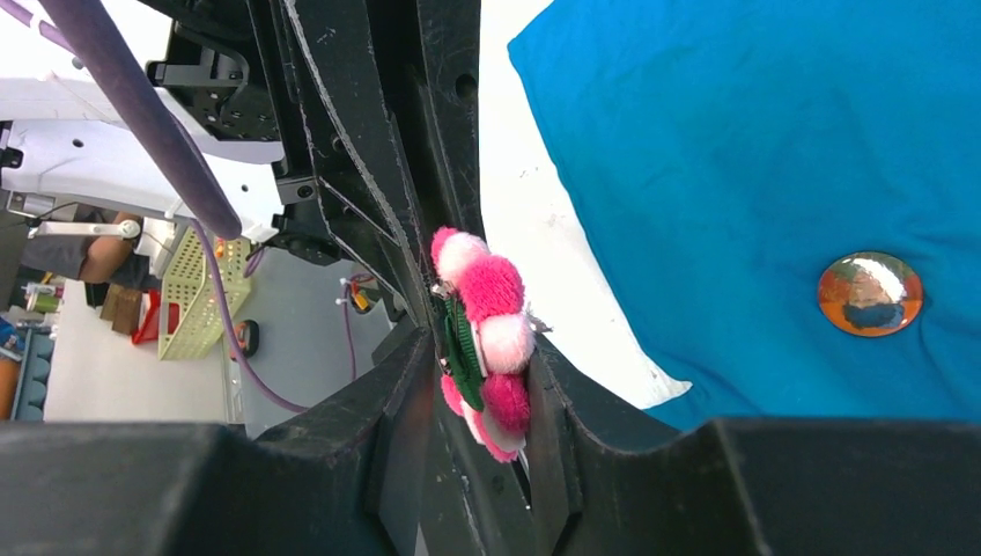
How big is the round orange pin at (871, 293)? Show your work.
Physical size ≈ 4.4 cm
Endpoints: (871, 251), (871, 336)
Size in the image = 336 - 251 = 85 px
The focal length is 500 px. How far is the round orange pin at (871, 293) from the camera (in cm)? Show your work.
Distance from the camera = focal length × physical size / size in the image = 500 × 4.4 / 85 = 25.9 cm
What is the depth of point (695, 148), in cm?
34.2
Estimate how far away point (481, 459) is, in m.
0.435
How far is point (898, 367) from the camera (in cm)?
24.4
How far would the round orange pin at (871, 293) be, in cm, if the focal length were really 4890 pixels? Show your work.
Distance from the camera = focal length × physical size / size in the image = 4890 × 4.4 / 85 = 253.1 cm
